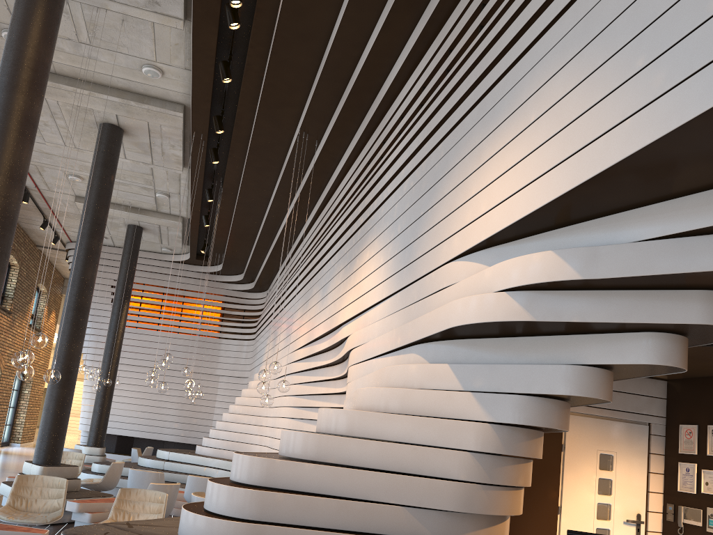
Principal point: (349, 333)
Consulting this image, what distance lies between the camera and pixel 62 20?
293 inches

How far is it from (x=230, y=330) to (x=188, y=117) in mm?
8722

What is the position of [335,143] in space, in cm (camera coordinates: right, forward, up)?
(-18, 814, 253)

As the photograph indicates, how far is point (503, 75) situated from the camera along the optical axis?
12.7 ft

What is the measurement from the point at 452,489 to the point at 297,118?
6.24m

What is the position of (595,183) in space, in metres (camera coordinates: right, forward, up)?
(1.13, 2.81, 0.69)

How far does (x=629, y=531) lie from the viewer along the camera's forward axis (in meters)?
5.68

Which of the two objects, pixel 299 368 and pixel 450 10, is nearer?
pixel 450 10

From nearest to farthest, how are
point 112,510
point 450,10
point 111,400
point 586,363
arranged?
point 586,363 → point 450,10 → point 112,510 → point 111,400

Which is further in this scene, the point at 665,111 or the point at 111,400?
the point at 111,400

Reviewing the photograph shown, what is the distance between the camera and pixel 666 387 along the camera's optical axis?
598cm

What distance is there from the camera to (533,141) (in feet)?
10.9

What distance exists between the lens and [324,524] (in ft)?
11.7

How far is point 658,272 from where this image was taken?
9.34 feet

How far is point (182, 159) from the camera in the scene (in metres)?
10.8

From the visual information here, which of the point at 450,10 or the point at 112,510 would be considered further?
the point at 112,510

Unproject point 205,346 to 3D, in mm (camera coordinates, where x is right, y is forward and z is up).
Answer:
(-4085, 17463, -359)

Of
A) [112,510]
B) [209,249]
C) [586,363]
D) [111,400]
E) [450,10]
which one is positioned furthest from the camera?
[209,249]

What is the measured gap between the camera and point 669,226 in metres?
2.83

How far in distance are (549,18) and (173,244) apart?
1393cm

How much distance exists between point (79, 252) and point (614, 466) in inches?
310

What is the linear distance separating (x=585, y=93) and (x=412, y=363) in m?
2.19

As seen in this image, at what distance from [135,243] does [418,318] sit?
39.3 ft
